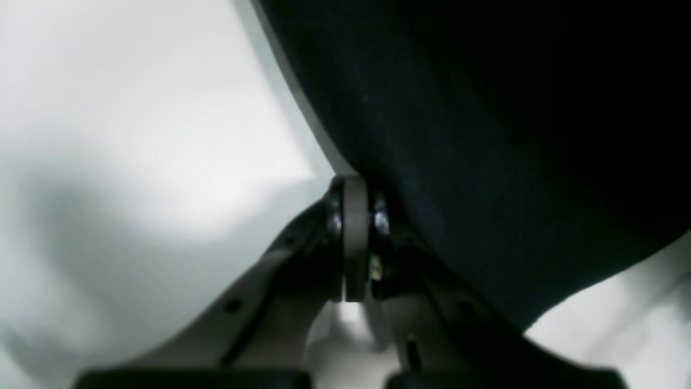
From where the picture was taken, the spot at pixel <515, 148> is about 12.6 centimetres away.
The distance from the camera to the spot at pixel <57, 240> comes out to 11.9 centimetres.
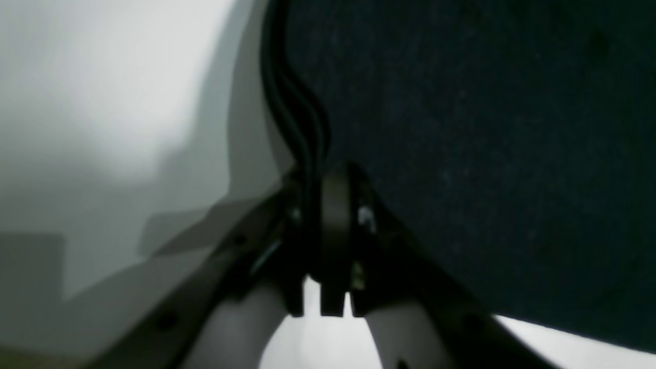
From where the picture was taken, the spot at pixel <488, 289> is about 14.2 centimetres away.
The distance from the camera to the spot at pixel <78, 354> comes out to 10.7 centimetres.
